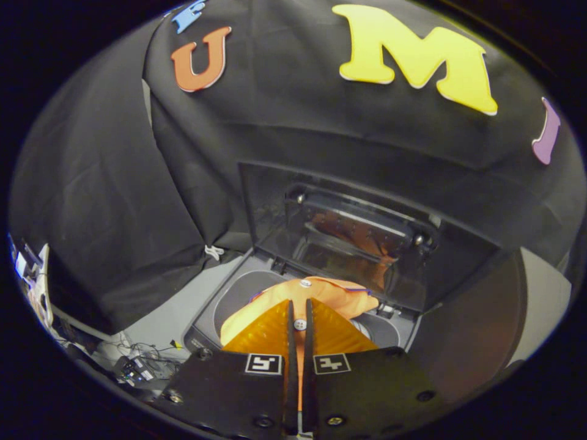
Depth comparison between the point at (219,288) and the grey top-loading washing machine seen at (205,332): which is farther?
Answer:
The more distant is the point at (219,288).
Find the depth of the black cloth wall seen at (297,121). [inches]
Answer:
About 18.8 in.
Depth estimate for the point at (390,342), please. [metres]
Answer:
The camera is 0.237 m from the point at (390,342).
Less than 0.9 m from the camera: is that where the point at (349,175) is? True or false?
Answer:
True.
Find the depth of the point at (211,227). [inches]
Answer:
Roughly 41.4 in.
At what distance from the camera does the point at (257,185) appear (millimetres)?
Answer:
The camera is 279 mm from the point at (257,185).
